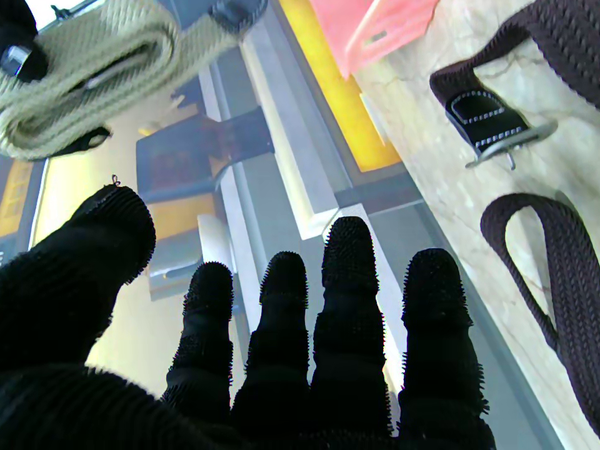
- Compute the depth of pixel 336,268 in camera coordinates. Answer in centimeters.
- Around 12.2 centimeters.
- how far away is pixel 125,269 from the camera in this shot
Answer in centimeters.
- 7.3 centimeters, roughly.
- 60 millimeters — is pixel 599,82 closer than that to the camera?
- No.
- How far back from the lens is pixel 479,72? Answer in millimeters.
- About 263 millimeters.
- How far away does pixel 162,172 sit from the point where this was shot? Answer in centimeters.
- Somewhere near 59.3 centimeters.
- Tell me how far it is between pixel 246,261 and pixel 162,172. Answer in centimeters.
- ~24.7 centimeters
